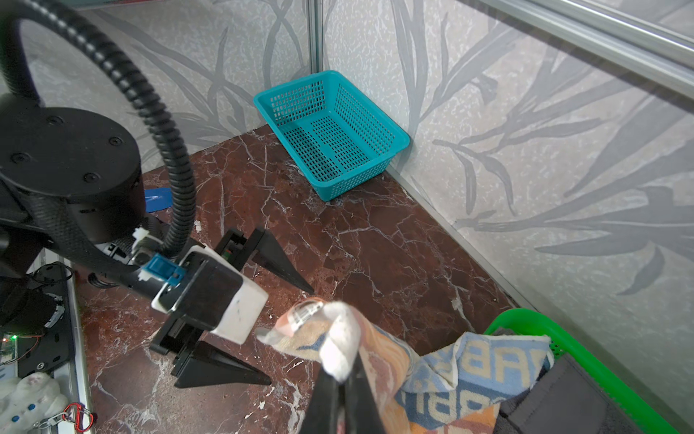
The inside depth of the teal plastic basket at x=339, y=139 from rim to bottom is 102 mm.
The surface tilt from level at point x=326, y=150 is 0 degrees.
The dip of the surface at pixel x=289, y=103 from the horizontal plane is 83 degrees.
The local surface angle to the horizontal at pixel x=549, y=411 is 13 degrees.
